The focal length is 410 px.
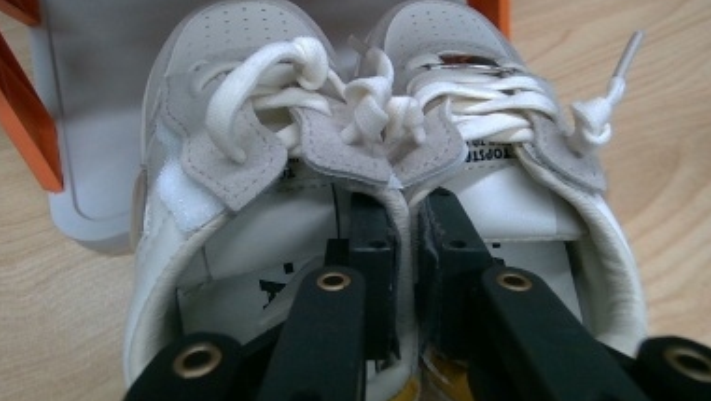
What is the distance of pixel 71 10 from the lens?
0.231 meters

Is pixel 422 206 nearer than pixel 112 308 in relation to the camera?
Yes

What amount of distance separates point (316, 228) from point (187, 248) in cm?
2.9

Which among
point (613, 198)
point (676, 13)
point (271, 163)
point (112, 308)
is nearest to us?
point (271, 163)

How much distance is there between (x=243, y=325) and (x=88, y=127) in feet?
0.515

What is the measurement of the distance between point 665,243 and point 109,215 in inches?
10.30

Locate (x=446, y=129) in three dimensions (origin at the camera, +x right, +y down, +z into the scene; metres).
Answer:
(0.021, -0.016, 0.091)

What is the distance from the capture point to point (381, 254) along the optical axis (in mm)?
76

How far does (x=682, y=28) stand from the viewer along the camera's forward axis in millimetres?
267

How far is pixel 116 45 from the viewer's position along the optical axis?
0.728 ft

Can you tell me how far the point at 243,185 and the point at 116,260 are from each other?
0.436 ft

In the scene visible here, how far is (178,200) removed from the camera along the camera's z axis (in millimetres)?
78

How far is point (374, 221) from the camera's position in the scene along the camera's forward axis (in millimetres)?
85

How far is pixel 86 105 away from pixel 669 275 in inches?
11.64

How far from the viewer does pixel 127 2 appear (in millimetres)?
237

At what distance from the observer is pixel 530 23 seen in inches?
10.28

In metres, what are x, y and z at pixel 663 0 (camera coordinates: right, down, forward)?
(0.218, -0.141, 0.279)

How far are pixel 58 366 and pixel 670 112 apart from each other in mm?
332

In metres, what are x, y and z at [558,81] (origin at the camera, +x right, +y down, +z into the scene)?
(0.122, -0.072, 0.240)

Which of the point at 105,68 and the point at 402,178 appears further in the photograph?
the point at 105,68

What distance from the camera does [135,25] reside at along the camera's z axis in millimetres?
230

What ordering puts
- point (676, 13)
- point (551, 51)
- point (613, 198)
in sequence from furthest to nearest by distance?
point (676, 13) → point (551, 51) → point (613, 198)
